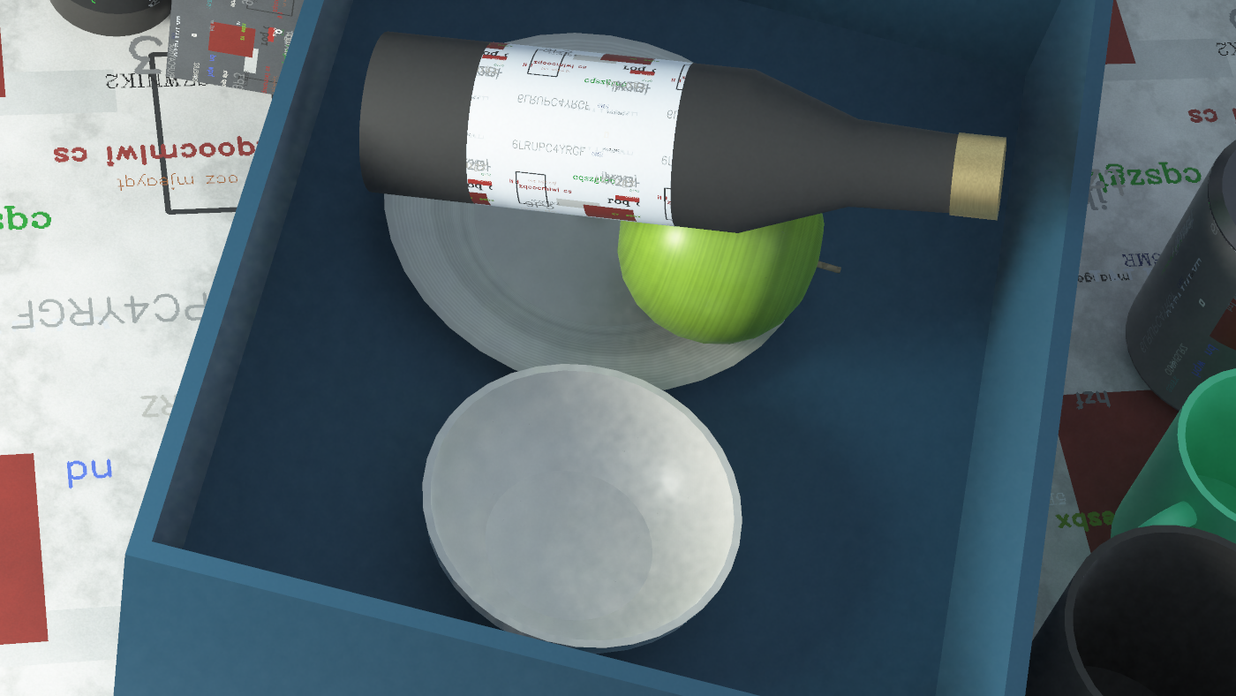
Operator: What's the range from the camera to the bottle at (644, 139) in millimeters?
Robot: 1089 millimetres.
Operator: Measure point (672, 45) to the bottle at (644, 139), straight line. Give it in millimeters.
Robot: 210 millimetres.
Operator: What's the distance to the bowl at (581, 507) from the camera position in millimeters?
Robot: 1160 millimetres.
Operator: Is the separation between point (213, 376) and the camera under 820 millimetres? (Y/N)
Robot: N.
Operator: Looking at this photo, what's the depth of point (672, 45) in millimeters?
Robot: 1292 millimetres.
Operator: What's the z-distance of point (855, 106) from the camera in millimeters?
Robot: 1292 millimetres.
Operator: How far into the scene is point (928, 367), counting from the camera in millimeters?
Robot: 1227 millimetres.
Operator: What's the 3D distance the bowl at (581, 507) to point (411, 99) in millimeters?
Robot: 172 millimetres.
